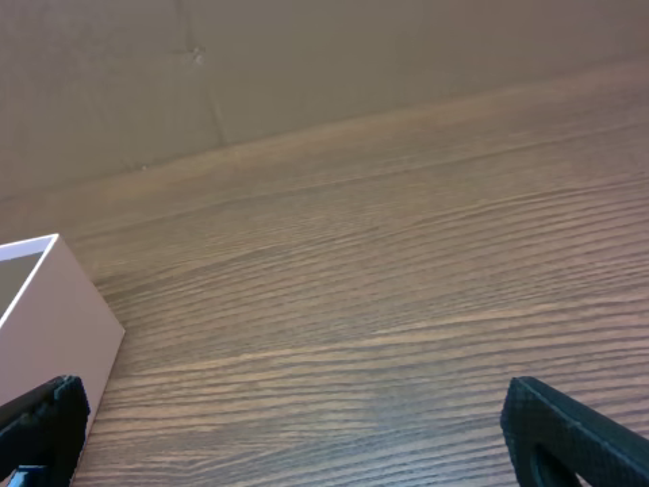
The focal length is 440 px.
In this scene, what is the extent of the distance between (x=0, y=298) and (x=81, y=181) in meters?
0.35

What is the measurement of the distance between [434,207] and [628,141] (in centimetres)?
20.3

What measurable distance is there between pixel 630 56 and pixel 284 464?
2.155ft

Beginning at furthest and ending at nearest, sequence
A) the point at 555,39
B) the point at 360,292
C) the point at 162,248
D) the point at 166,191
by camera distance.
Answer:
the point at 555,39 > the point at 166,191 > the point at 162,248 > the point at 360,292

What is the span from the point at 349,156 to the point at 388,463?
36.3 cm

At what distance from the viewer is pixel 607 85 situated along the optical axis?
54.6 centimetres

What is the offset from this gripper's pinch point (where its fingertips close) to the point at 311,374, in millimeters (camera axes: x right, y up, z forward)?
(-1, -52, 196)

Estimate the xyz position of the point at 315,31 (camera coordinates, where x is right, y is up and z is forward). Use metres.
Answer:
(-0.012, 0.262, 0.542)

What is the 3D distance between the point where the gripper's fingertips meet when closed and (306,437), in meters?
0.18

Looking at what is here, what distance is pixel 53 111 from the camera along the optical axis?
0.56m

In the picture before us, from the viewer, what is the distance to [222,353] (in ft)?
1.04

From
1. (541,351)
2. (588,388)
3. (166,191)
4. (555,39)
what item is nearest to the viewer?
(588,388)

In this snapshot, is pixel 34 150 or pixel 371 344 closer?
pixel 371 344

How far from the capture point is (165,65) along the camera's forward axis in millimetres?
543

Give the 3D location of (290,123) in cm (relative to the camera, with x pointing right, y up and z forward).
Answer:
(-4.9, 16.7, 60.8)

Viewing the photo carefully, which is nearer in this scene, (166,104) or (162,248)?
(162,248)

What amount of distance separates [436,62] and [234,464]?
0.53m

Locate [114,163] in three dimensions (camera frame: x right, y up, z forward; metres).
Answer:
(-0.305, 0.117, 0.611)

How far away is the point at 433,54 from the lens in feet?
1.89

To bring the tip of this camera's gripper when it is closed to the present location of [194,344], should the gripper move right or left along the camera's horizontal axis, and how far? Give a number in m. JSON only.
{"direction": "left", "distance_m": 0.092}

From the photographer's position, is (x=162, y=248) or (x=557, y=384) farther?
(x=162, y=248)

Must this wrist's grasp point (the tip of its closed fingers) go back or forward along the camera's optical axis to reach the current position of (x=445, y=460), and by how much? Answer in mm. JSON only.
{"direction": "forward", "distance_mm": 141}

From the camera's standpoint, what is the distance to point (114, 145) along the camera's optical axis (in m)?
0.60

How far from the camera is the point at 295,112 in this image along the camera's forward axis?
1.973 feet

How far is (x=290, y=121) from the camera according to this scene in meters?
0.61

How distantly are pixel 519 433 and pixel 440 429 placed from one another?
17.2 centimetres

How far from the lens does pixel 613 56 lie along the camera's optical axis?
23.56 inches
